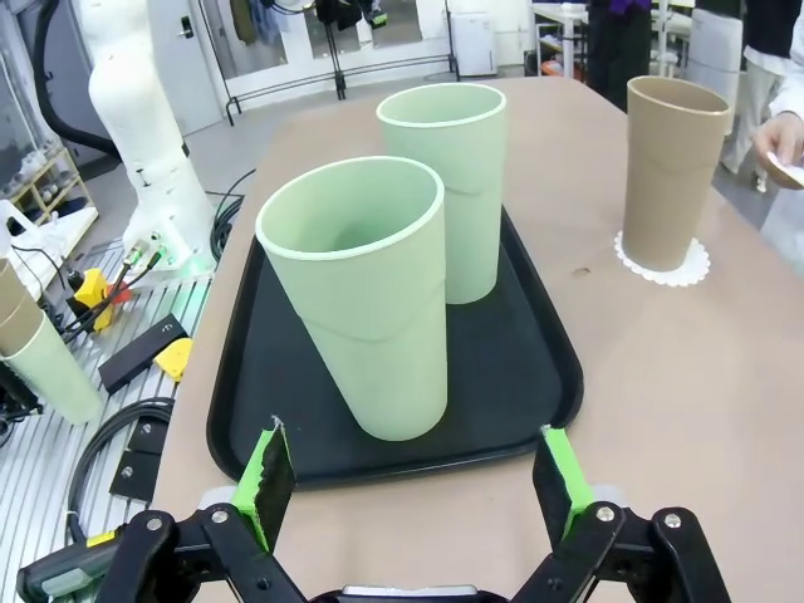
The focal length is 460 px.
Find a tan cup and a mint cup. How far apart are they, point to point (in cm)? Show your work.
Tan cup: at (680, 119), depth ≈ 25.6 cm
Mint cup: at (349, 233), depth ≈ 24.5 cm
Difference across the image ≈ 23.9 cm
Depth difference = 25.6 − 24.5 = 1.1 cm
Distance = √(difference across the image² + depth difference²) = √(23.9² + 1.1²) = 23.9 cm
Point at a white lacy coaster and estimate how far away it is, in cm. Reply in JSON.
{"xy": [694, 270], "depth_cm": 35.7}
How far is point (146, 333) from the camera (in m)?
0.602
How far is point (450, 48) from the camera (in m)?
3.425
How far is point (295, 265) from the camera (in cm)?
17.5
